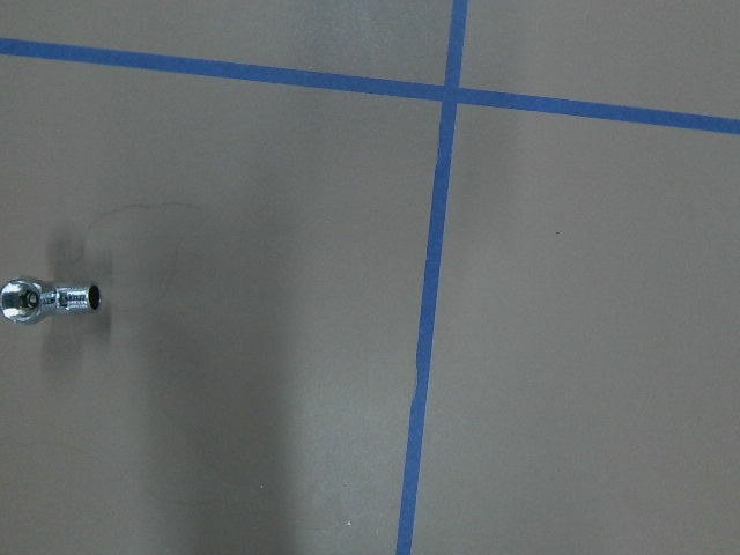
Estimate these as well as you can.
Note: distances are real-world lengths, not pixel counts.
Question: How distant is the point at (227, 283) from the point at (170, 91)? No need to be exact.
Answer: 13 centimeters

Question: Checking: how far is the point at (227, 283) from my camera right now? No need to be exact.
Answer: 35 centimeters

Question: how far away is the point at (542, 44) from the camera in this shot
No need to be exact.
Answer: 35 centimeters

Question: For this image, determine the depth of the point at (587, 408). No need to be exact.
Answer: 37 centimeters

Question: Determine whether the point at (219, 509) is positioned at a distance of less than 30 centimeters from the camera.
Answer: no

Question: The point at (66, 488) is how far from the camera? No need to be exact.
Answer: 35 centimeters

